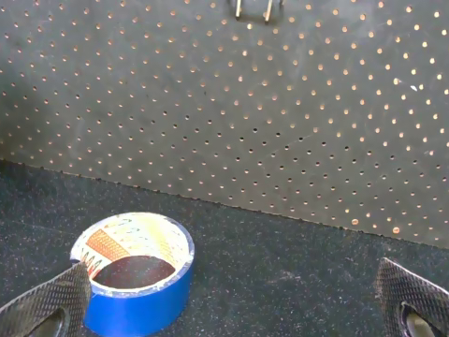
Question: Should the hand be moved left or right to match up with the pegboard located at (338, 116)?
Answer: Right

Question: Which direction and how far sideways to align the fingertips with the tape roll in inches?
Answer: 2.8in left

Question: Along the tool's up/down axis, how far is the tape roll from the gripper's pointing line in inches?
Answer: 4.5in down

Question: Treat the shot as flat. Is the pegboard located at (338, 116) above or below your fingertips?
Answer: Above

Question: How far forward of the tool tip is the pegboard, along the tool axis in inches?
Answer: ~9.5in

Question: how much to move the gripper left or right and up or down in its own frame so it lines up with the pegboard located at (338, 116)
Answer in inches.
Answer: 4.2in right and 1.1in down

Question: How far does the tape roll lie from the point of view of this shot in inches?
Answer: ~8.4in

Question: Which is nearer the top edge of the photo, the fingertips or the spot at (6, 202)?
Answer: The spot at (6, 202)

